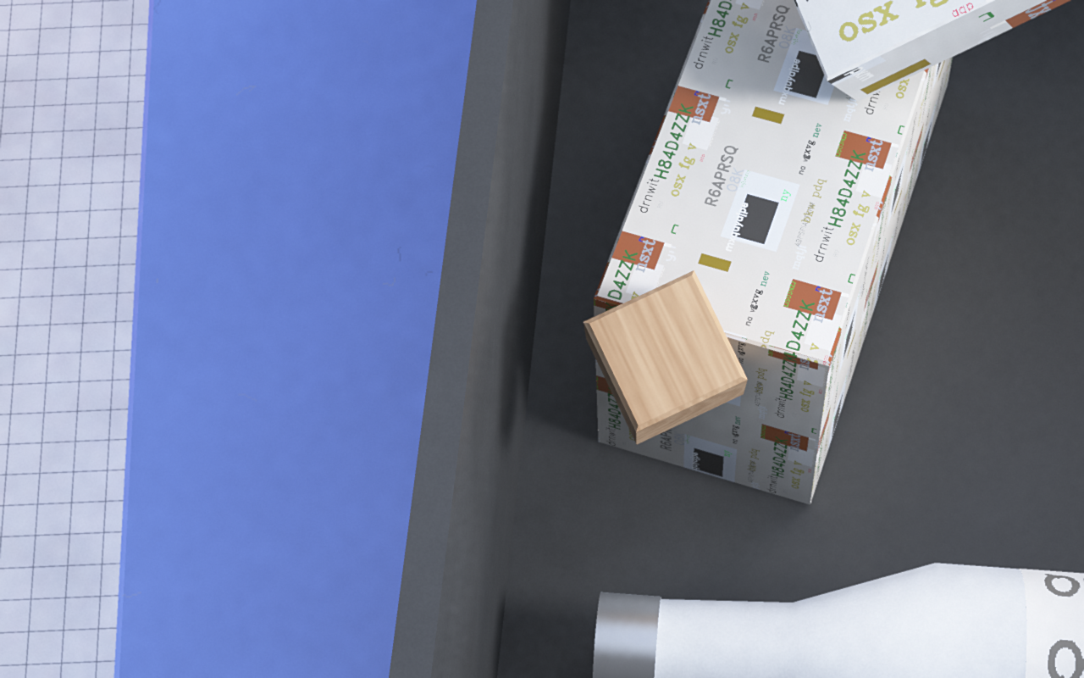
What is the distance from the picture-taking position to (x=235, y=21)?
867 mm

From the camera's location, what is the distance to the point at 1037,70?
84.2cm

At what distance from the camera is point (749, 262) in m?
0.707

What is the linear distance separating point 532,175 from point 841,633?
0.538 feet

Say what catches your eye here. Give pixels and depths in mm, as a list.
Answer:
- box (770,236): 710 mm

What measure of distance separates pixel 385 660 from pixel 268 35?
0.230 metres

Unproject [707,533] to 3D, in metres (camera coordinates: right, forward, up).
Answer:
(0.050, 0.768, -0.058)

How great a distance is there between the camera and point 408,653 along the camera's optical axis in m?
0.574

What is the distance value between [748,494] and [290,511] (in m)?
0.139

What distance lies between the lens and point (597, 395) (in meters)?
0.755

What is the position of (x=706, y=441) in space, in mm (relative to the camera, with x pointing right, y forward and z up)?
(49, 757, -30)

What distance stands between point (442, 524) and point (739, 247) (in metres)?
0.158

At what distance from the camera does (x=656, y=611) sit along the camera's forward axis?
27.93 inches

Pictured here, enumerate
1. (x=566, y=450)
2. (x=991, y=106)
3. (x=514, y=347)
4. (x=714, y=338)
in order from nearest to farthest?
(x=714, y=338) < (x=514, y=347) < (x=566, y=450) < (x=991, y=106)

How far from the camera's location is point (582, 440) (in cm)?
78.4

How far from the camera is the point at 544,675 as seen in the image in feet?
2.454

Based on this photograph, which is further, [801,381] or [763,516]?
[763,516]

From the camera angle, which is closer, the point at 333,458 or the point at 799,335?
the point at 799,335
